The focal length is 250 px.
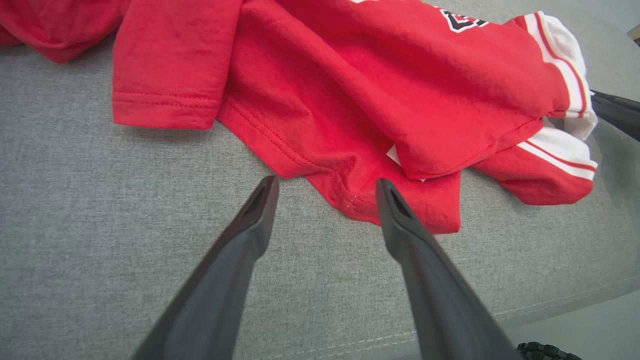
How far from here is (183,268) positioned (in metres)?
0.125

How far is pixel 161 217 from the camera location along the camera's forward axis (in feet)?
0.419

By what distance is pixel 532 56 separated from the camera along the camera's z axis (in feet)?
0.590

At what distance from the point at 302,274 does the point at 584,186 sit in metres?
0.202

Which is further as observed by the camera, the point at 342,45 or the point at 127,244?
the point at 342,45

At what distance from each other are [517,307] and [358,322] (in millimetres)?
129

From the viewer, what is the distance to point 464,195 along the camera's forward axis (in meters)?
0.176

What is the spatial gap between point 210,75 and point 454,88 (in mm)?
147

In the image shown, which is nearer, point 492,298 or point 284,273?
point 284,273

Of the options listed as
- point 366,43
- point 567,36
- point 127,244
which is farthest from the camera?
point 567,36

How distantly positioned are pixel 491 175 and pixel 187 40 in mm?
217

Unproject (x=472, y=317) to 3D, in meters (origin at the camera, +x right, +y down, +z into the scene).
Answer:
(0.036, 0.034, 0.055)

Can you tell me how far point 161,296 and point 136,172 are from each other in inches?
2.64

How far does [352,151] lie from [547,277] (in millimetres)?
192

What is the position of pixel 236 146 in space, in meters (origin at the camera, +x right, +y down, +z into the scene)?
(-0.050, -0.015, 0.147)

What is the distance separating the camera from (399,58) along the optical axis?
0.498 ft

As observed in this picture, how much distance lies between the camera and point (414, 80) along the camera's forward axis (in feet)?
0.515

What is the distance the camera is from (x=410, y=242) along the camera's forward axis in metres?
0.077

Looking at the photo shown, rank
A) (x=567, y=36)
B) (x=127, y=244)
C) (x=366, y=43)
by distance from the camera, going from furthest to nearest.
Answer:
1. (x=567, y=36)
2. (x=366, y=43)
3. (x=127, y=244)

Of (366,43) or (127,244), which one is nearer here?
(127,244)

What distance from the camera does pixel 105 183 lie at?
12.5 centimetres

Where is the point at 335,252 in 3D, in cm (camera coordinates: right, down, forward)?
(1.0, 4.8, 14.6)

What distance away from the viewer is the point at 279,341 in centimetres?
13.0
